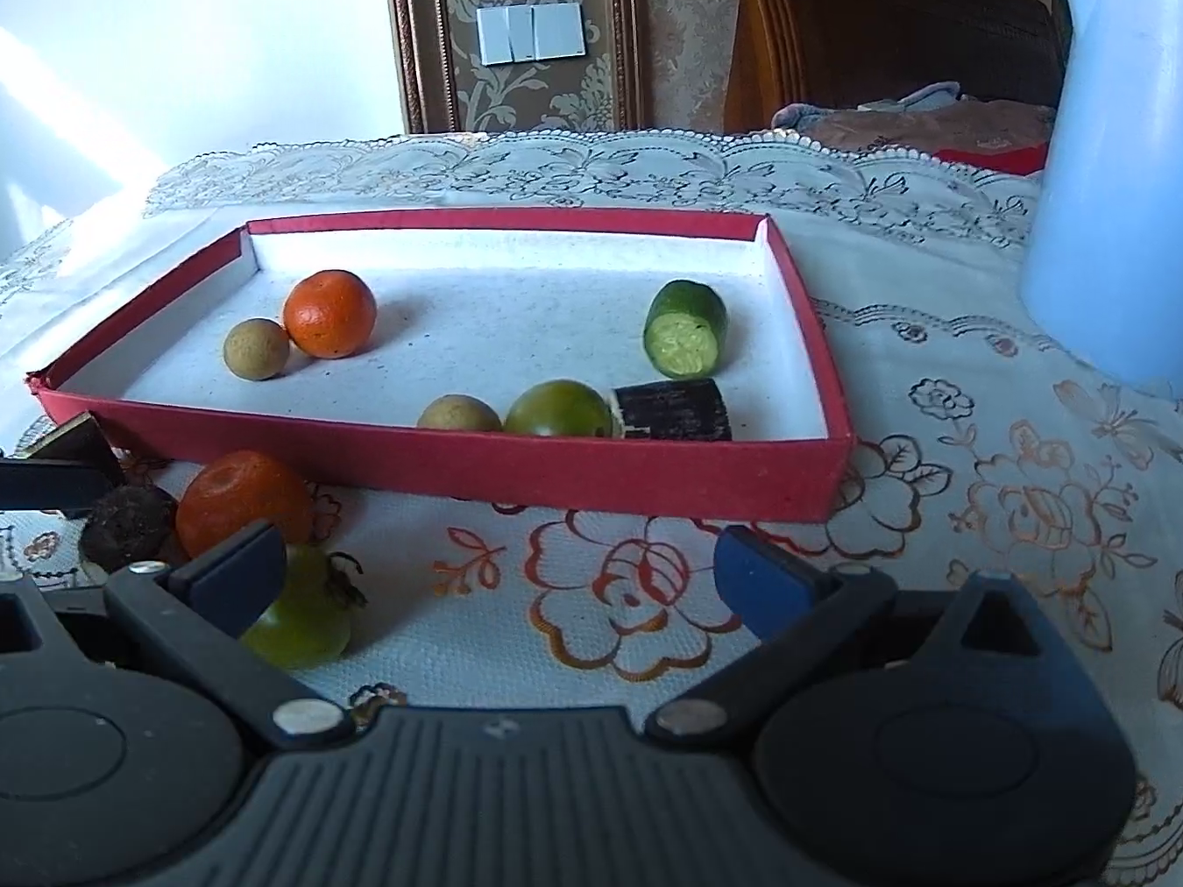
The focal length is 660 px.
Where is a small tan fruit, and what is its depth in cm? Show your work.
Location: (257, 351)
Endpoints: (256, 318), (256, 380)
Size in the image = 380 − 318 = 62 px
True size ≈ 2.8 cm
Depth = focal length × true size / size in the image = 660 × 2.8 / 62 = 29.8 cm
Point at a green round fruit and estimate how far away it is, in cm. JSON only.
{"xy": [559, 412], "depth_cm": 19.9}
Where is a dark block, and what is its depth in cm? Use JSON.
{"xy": [673, 412], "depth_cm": 19.0}
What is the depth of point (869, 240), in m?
0.361
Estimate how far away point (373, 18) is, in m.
0.845
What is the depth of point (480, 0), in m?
0.863
